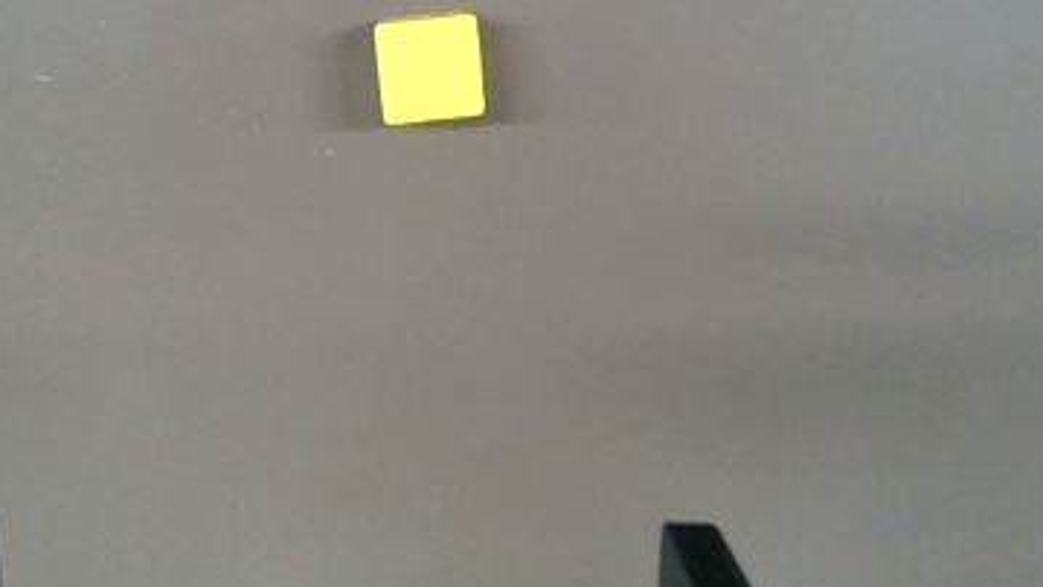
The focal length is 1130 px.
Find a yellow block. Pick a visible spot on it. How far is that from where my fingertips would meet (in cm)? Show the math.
Where the fingertips would meet: at (339, 550), depth: about 16.4 cm
Yellow block: at (428, 56), depth: about 54.0 cm
Forward = object depth - fingertip depth = 54.0 - 16.4 = 37.6 cm
Right of the fingertips: about 1.8 cm
Down from the fingertips: about -10.0 cm
Straight-line distance = sqrt(forward^2 + right^2 + down^2) = sqrt(37.6^2 + 1.8^2 + (-10.0)^2) = 38.9 cm
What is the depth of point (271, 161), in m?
0.599
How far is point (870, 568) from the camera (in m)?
0.642
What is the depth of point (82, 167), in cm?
59.9
